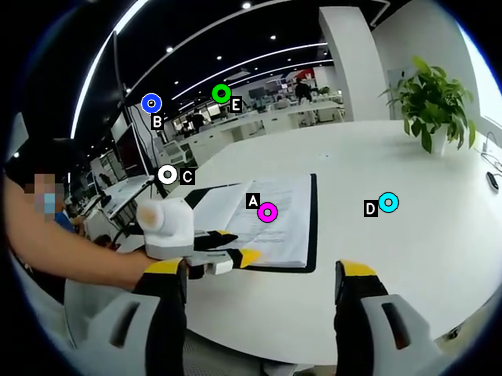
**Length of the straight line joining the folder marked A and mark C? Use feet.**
12.0 feet

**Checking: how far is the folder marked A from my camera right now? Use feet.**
1.2 feet

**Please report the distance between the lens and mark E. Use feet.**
17.8 feet

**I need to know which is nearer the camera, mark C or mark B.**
Mark C

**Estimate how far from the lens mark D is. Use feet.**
0.9 feet

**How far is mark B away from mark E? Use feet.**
8.6 feet

